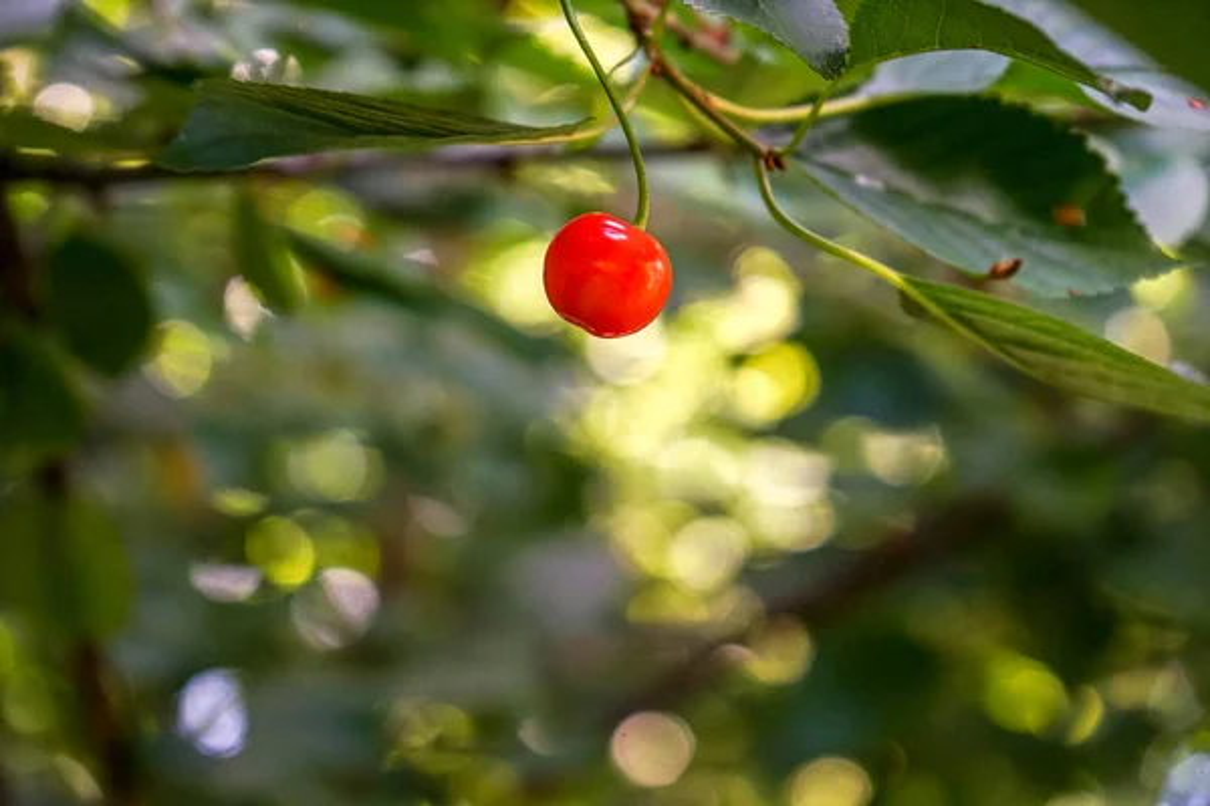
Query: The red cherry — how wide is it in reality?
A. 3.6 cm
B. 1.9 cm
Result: B.
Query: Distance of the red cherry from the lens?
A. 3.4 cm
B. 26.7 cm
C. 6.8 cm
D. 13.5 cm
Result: B.
